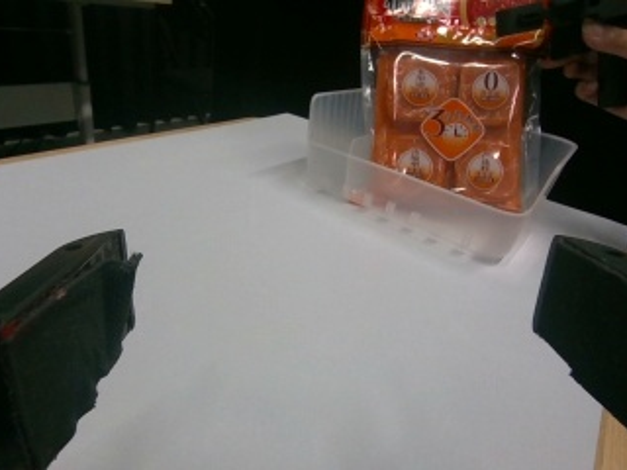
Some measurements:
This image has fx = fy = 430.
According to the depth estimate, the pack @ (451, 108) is 42.0 cm from the camera.
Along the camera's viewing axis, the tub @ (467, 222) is 36.5 cm out.
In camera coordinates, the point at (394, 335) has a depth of 27.1 cm.
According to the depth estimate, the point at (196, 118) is 278.4 cm from the camera.
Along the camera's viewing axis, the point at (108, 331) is 7.7 cm out.
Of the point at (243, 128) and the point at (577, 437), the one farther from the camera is the point at (243, 128).
